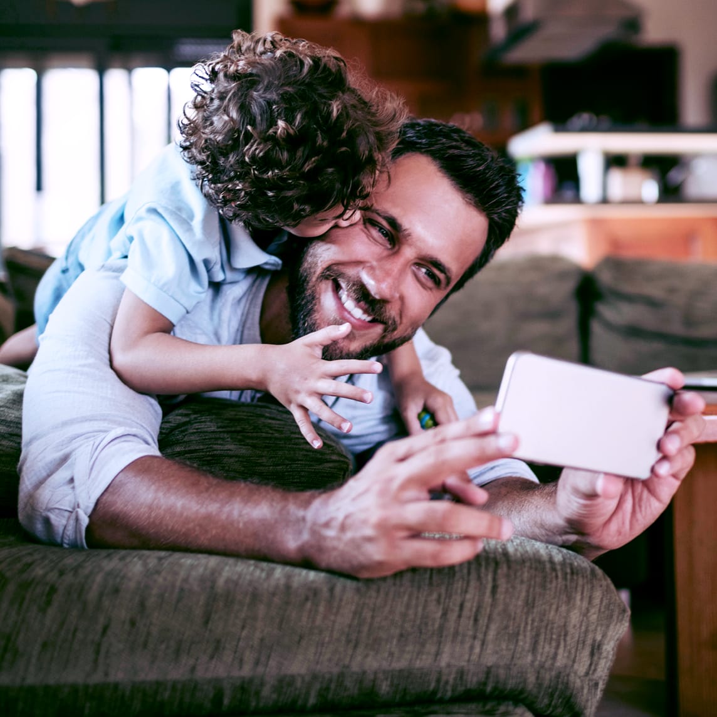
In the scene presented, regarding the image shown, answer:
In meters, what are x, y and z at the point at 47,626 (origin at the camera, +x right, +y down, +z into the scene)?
(-0.29, 0.25, 0.69)

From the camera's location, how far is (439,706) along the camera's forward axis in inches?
28.8

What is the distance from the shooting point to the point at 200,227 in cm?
112

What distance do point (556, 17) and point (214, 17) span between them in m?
2.95

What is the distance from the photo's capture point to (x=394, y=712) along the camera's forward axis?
0.72 m

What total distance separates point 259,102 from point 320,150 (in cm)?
12

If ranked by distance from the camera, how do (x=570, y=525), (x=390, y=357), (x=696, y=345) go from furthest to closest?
(x=696, y=345), (x=390, y=357), (x=570, y=525)

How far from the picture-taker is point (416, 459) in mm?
703

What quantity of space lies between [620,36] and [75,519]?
213 inches

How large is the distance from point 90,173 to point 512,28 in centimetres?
362

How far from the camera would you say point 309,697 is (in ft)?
2.33

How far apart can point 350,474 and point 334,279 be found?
34 cm

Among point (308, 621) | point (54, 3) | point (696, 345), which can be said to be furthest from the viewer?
point (54, 3)

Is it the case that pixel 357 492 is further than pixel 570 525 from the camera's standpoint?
No

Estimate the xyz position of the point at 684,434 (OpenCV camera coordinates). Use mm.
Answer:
(336, 78, 773)

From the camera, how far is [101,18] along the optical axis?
6.08 meters

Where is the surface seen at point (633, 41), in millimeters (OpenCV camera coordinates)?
(2321, -2670, 6332)

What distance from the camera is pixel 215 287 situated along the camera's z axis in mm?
1214

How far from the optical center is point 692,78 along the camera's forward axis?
6.66 metres

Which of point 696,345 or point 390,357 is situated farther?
point 696,345

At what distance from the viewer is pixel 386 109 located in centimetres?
127

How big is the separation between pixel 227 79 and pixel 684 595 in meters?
1.09
